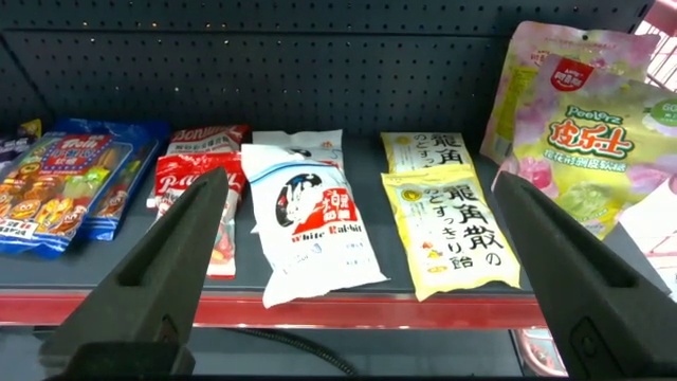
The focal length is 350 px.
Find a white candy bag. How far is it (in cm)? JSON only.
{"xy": [307, 212], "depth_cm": 35.7}
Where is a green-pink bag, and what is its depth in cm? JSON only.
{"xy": [582, 126], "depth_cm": 32.5}
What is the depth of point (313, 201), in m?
0.36
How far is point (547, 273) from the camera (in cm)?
9.7
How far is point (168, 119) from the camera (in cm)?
49.8
